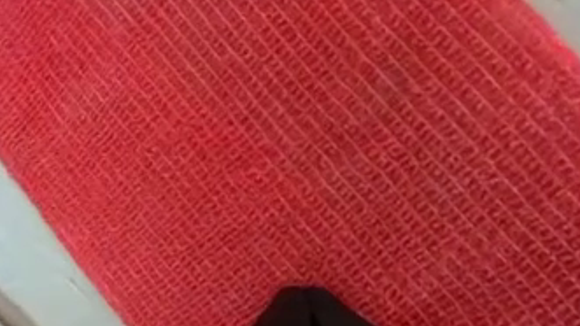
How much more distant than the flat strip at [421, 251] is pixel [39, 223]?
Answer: The depth of pixel [39, 223] exceeds that of the flat strip at [421, 251] by 3.4 cm.
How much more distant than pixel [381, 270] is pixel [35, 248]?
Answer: The depth of pixel [35, 248] exceeds that of pixel [381, 270] by 3.3 cm.
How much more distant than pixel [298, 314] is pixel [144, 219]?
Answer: The depth of pixel [144, 219] exceeds that of pixel [298, 314] by 2.6 cm.
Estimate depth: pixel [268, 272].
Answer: From the viewpoint of this photo, pixel [268, 272] is 10.9 cm away.
